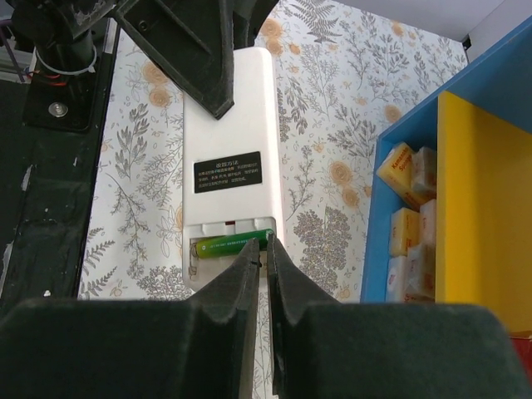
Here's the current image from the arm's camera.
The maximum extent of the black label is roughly 3.6 cm.
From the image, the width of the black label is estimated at 1.6 cm.
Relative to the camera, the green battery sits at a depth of 15.9 cm.
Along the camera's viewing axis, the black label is 16.6 cm out.
